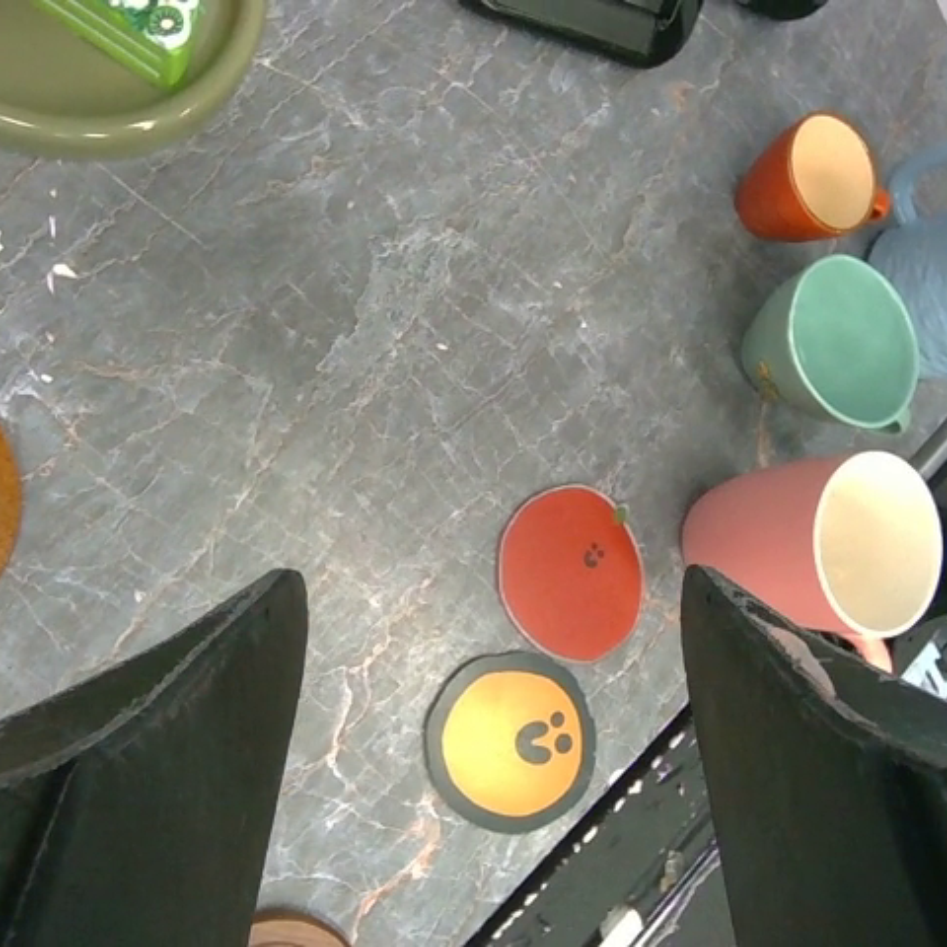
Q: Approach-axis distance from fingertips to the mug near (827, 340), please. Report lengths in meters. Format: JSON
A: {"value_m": 0.278}
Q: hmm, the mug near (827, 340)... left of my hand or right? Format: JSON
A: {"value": "right"}
